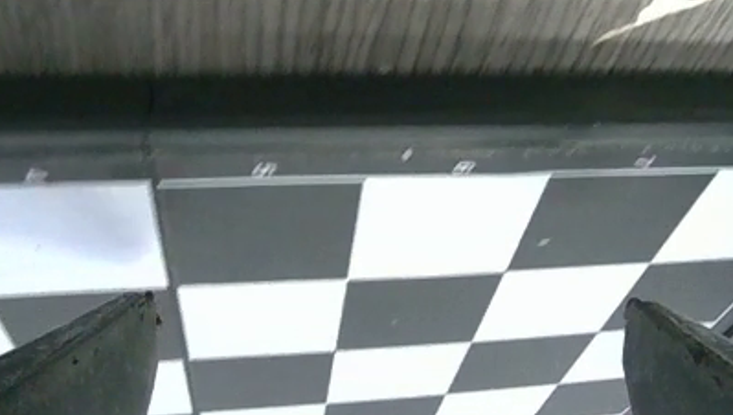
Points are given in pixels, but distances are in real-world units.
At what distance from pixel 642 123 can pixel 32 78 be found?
10.9 cm

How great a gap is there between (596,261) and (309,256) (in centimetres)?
6.7

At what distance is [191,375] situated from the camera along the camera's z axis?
20.8 centimetres

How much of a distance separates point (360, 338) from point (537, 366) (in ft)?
0.205

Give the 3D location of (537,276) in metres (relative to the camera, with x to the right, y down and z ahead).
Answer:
(0.040, 0.016, 0.183)

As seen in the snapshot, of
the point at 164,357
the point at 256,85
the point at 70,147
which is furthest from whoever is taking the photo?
the point at 164,357

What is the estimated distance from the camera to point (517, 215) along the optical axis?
16.0 centimetres

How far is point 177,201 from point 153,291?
0.034 m

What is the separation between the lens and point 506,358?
225 mm

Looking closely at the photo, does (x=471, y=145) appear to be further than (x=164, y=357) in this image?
No

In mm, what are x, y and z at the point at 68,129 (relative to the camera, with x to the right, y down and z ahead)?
(-46, -12, 125)

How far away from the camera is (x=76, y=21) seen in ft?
0.440

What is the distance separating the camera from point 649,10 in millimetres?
145

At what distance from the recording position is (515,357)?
8.87 inches

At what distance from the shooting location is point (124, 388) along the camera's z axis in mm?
131

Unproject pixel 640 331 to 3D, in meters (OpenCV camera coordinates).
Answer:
(0.048, 0.022, 0.138)

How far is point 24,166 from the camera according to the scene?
13.0 cm

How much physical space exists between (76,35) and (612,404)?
0.218 m

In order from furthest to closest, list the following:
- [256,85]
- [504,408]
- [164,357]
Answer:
[504,408], [164,357], [256,85]

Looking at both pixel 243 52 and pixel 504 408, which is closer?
pixel 243 52

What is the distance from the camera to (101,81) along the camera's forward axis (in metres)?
0.145

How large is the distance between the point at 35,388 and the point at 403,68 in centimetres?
8.5

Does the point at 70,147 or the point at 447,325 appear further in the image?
the point at 447,325
